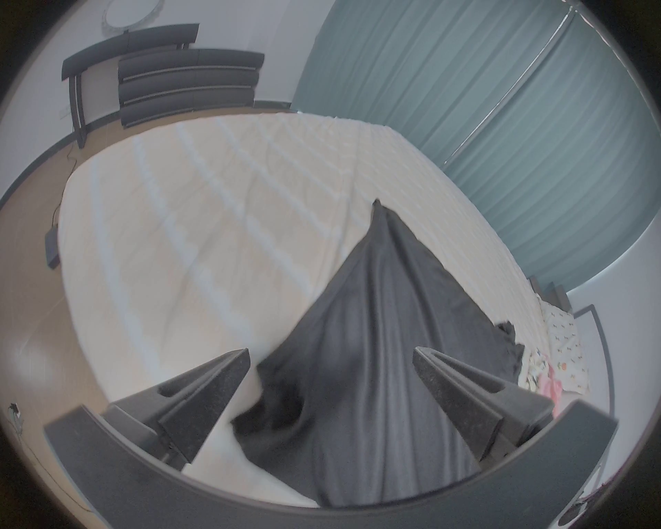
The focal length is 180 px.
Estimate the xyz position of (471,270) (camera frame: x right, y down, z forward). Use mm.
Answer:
(362, 16, 381)

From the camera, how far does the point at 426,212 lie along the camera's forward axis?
419 mm

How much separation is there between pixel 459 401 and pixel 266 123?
0.48 m

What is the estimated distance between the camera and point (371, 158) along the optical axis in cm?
45.4

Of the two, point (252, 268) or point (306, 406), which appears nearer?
point (306, 406)

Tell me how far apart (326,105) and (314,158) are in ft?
5.87

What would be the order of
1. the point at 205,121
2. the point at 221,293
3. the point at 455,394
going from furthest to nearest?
the point at 205,121 → the point at 221,293 → the point at 455,394

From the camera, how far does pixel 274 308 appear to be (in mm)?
157

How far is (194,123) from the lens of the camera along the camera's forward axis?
0.22m

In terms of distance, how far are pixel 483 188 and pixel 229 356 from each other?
5.469 ft

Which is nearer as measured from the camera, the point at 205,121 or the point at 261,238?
the point at 261,238

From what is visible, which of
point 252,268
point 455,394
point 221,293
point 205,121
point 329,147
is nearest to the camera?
point 455,394

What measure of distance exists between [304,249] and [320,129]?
0.41 m

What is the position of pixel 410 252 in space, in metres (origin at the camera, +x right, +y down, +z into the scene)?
(0.126, -0.019, 0.265)

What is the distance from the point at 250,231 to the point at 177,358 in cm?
14.0

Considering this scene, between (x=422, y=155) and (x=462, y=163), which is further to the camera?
(x=462, y=163)

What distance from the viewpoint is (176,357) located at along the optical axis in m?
0.10

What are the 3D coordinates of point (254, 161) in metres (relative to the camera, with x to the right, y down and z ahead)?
(-0.118, -0.163, 0.247)

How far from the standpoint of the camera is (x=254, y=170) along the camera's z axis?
0.24 m

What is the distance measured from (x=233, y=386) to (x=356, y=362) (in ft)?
0.38

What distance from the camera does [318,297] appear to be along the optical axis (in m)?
0.18

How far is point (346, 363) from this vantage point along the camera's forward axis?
15.2 cm

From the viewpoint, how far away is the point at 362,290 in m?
0.20
